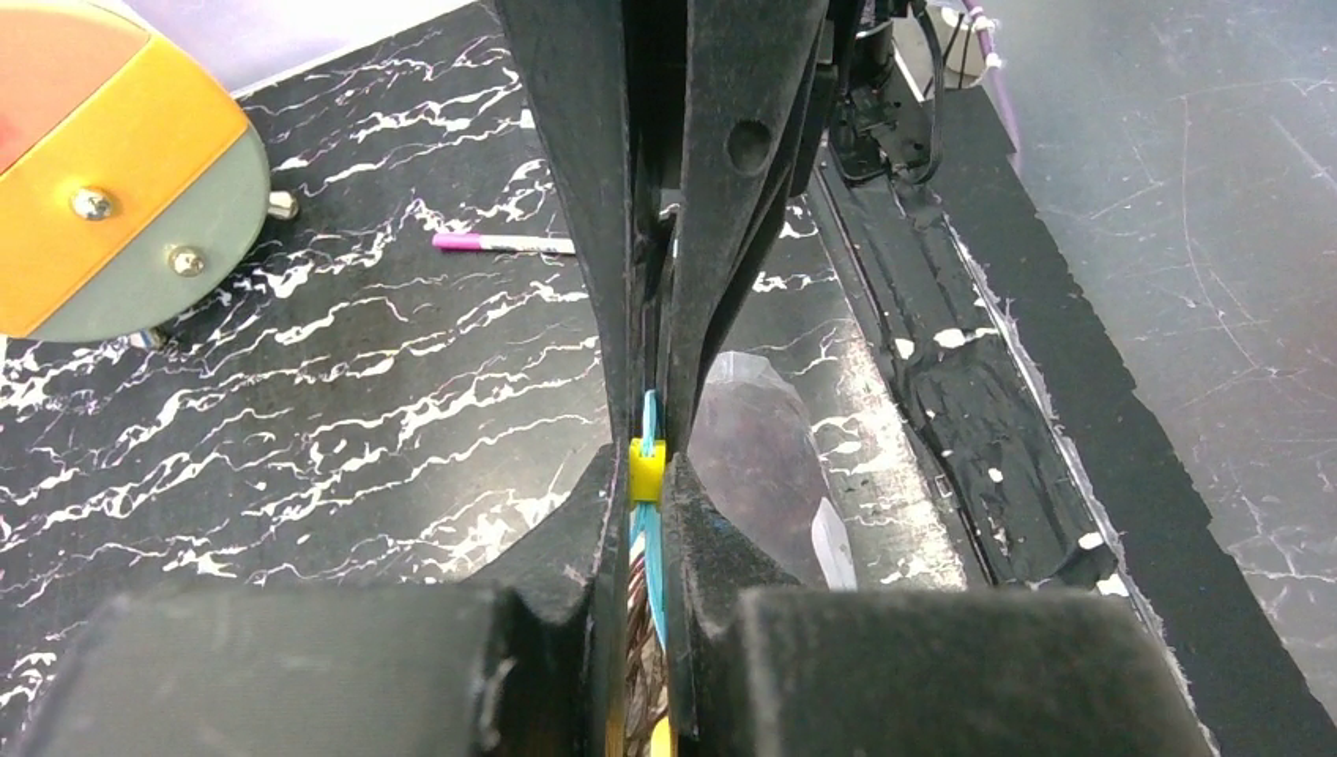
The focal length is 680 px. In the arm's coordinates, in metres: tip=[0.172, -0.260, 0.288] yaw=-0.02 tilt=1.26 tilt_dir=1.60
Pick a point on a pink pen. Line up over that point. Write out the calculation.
Pink pen: at (505, 243)
Spot straight below the gripper: (736, 589)
Error right in the image ≈ -0.165 m
Error up in the image ≈ 0.258 m
Image right, in the arm's axes = (cos(yaw), sin(yaw)) = (cos(-0.02), sin(-0.02)) = (1.000, -0.020)
Image up, in the arm's axes = (-sin(yaw), cos(yaw)) = (0.020, 1.000)
Move = error right * image right + error up * image up = -0.165 * (1.000, -0.020) + 0.258 * (0.020, 1.000) = (-0.160, 0.261) m
New position = tip + move = (0.172, -0.260) + (-0.160, 0.261) = (0.012, 0.001) m
Length of the move = sqrt((-0.160)^2 + 0.261^2) = 0.306 m
Lined up before moving (within 0.02 m)? 0.306 >= 0.02, so no
